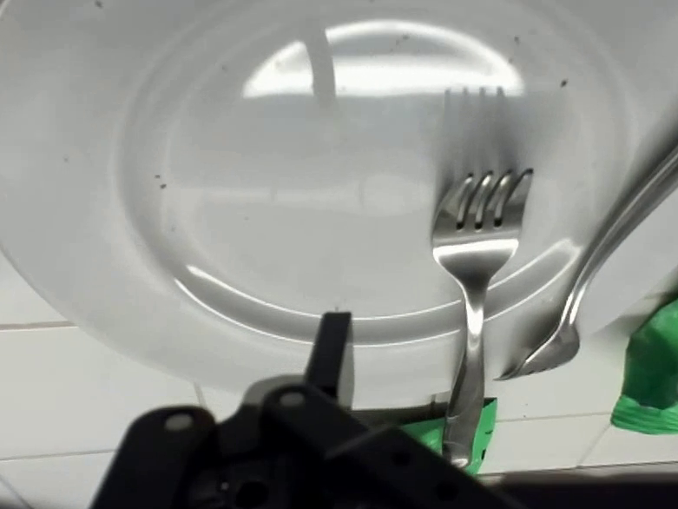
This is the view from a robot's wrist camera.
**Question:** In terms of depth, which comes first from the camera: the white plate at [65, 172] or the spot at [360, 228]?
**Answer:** The white plate at [65, 172].

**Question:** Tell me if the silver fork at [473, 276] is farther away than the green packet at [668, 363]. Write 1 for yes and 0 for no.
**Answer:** 0

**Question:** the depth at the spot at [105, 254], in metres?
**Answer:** 0.197 metres.

